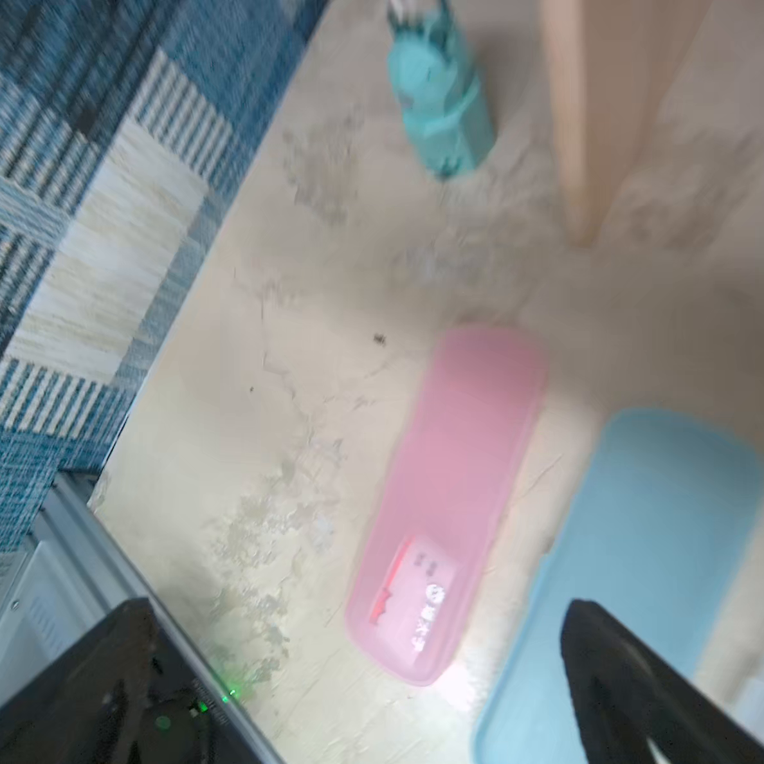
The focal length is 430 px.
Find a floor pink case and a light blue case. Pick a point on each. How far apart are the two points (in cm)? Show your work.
Floor pink case: pixel (456, 462), depth ≈ 29.7 cm
Light blue case: pixel (653, 537), depth ≈ 23.8 cm
Offset across the image ≈ 9.9 cm
Depth offset = 29.7 - 23.8 = 5.9 cm
Distance = √(offset across the image² + depth offset²) = √(9.9² + 5.9²) = 11.5 cm
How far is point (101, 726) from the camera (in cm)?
8.1
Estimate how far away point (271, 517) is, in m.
0.359
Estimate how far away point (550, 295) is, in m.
0.294
